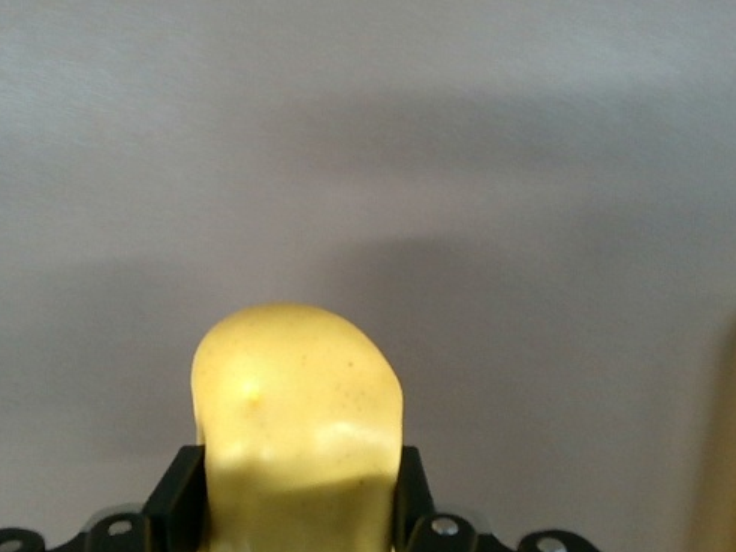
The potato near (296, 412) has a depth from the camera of 13.2 centimetres.
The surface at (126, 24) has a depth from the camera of 21.3 centimetres.
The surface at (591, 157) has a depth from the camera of 24.9 centimetres.
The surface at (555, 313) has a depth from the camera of 26.5 centimetres.
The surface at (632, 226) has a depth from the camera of 25.9 centimetres.
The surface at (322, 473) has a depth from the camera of 13.2 centimetres.
